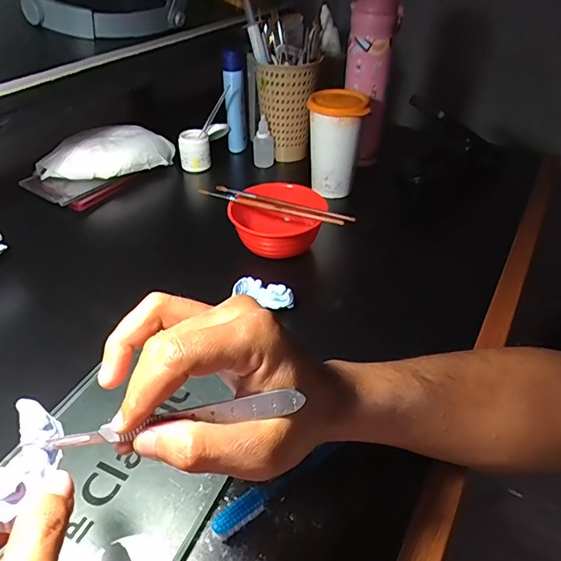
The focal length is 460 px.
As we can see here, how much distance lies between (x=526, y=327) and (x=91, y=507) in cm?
122.8

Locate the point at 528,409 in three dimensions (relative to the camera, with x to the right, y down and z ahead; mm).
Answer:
(165, 86, 304)

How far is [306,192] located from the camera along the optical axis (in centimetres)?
54.0

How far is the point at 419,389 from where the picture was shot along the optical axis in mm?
283

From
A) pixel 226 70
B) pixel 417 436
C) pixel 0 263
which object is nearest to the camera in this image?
pixel 417 436

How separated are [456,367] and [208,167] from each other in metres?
0.508

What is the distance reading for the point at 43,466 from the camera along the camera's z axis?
0.224 meters

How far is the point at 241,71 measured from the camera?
689 millimetres

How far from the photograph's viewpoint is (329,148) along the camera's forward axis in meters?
0.578

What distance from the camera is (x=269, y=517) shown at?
306mm

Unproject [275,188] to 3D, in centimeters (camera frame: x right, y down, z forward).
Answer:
(-0.6, -11.1, 55.1)

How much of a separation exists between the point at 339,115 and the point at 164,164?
28.3 cm

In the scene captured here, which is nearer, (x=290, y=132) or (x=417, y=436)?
(x=417, y=436)

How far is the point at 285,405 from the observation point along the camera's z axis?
0.747 feet

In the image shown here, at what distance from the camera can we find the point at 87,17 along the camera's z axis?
536 mm

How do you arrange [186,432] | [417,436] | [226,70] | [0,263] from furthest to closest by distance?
1. [226,70]
2. [0,263]
3. [417,436]
4. [186,432]

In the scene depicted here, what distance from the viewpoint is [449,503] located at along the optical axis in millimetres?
309

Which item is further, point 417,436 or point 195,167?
point 195,167

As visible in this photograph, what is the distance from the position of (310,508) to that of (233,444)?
0.430ft

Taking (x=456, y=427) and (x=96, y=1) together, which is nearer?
(x=456, y=427)

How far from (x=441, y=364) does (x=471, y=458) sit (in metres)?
0.063

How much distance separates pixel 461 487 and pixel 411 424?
7.5cm

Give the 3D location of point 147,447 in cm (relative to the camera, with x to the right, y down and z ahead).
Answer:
(-6.3, 7.9, 21.6)
